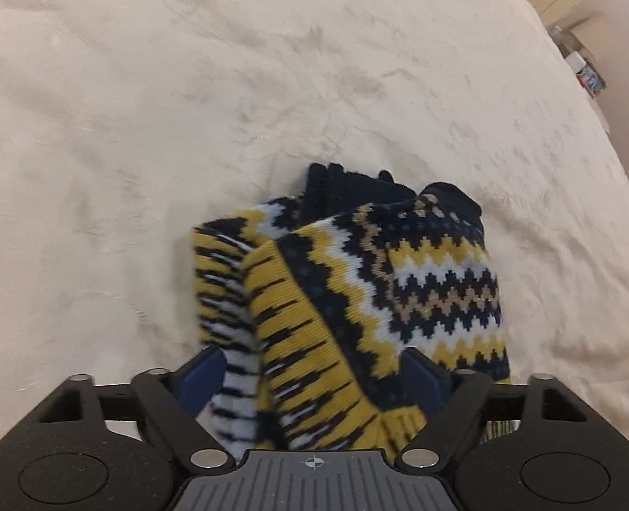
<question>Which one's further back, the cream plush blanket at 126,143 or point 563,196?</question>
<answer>Point 563,196.</answer>
